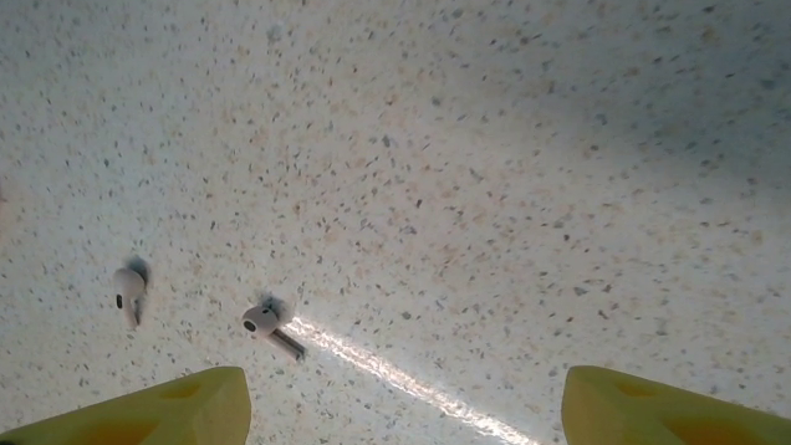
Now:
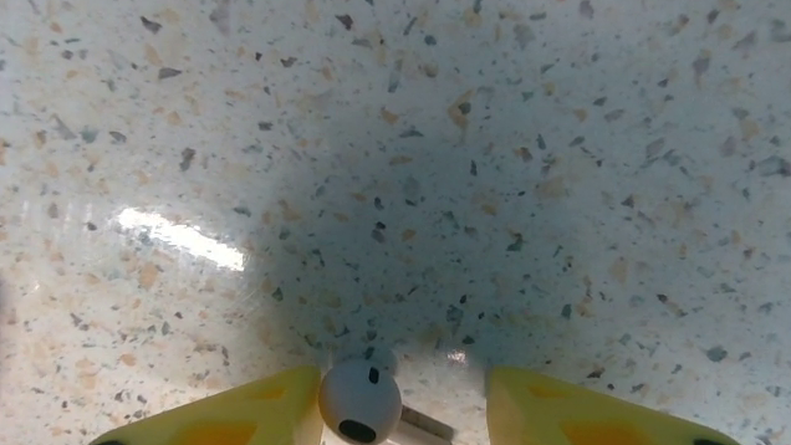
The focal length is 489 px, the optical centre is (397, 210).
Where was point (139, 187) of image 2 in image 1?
[197, 235]
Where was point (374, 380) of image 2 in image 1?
[264, 312]
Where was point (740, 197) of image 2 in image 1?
[398, 242]
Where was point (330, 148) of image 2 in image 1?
[256, 221]
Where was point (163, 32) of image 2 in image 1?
[208, 183]
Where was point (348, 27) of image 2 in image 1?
[261, 181]
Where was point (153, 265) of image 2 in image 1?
[199, 265]
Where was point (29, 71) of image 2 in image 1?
[170, 195]
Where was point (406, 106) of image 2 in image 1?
[279, 206]
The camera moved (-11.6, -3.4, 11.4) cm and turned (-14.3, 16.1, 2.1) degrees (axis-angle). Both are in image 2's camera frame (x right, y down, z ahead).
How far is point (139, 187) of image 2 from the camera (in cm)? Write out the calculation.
Match in image 1: (197, 235)
Lens distortion: small
Corrected for the turn = (197, 235) rotated by (14.3, -16.1, -2.1) degrees = (3, 116)
Parallax in x = 3 − 139 = -136 px
Pixels from centre = 3 − 397 = -394 px
Depth = (focal length × move right − pixels from centre × move ahead) / parallax = (489 × (-11.6) − (-394) × 11.4) / (-136) = (-5672.4 − (-4491.6)) / (-136) = -1180.8 / (-136) = 8.7 cm
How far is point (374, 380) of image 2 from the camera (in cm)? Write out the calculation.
Match in image 1: (264, 312)
Lens distortion: small
Corrected for the turn = (264, 312) rotated by (14.3, -16.1, -2.1) degrees = (106, 201)
Parallax in x = 106 − 374 = -268 px
Pixels from centre = 106 − 397 = -291 px
Depth = (focal length × move right − pixels from centre × move ahead) / parallax = (489 × (-11.6) − (-291) × 11.4) / (-268) = (-5672.4 − (-3317.4)) / (-268) = -2355 / (-268) = 8.8 cm
